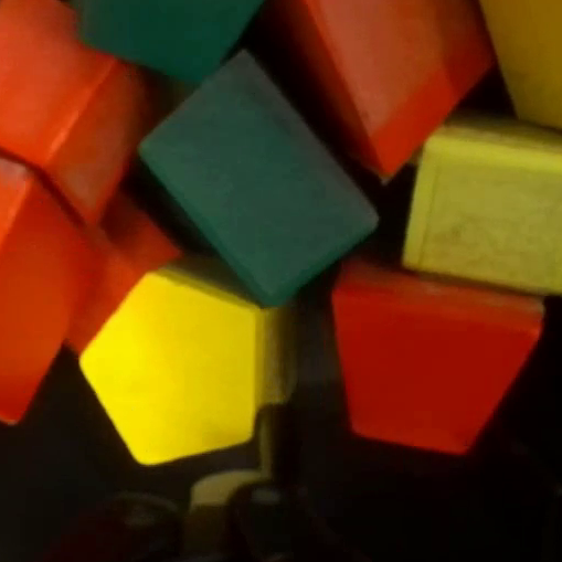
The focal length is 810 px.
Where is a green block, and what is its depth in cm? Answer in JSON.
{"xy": [237, 159], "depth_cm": 14.3}
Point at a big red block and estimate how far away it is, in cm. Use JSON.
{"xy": [21, 89], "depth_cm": 12.6}
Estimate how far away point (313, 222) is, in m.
0.146
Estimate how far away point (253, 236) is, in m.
0.147
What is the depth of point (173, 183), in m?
0.145
